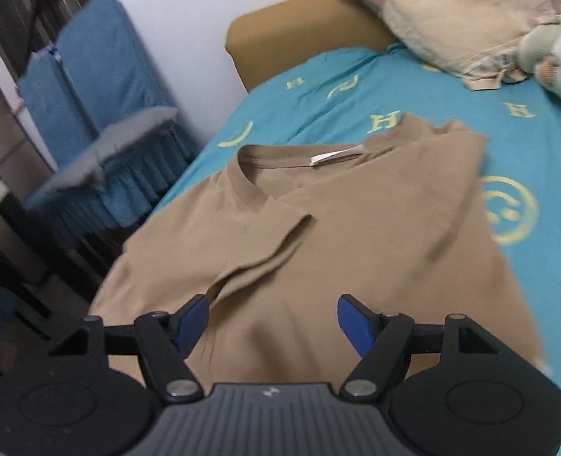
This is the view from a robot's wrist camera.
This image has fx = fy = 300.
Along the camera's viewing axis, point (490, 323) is 128 millimetres out.
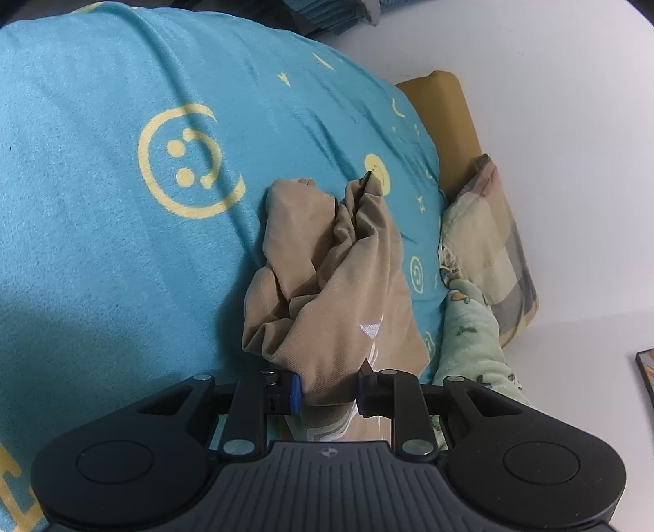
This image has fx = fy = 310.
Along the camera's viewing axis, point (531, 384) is 904 millimetres out.
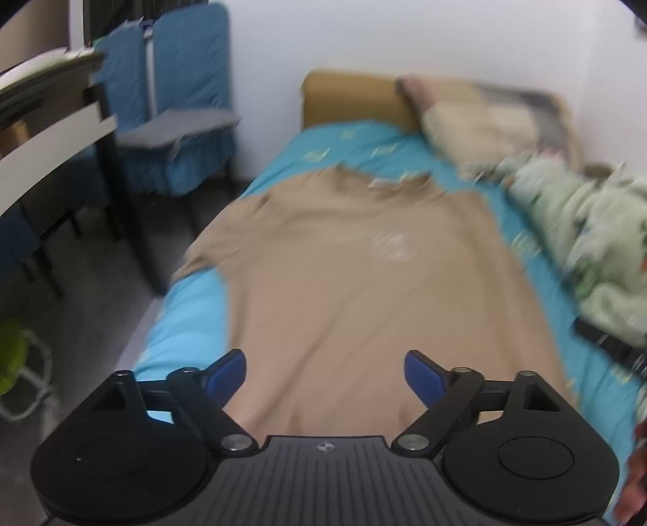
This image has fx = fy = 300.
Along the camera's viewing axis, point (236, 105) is 1084 millimetres out.
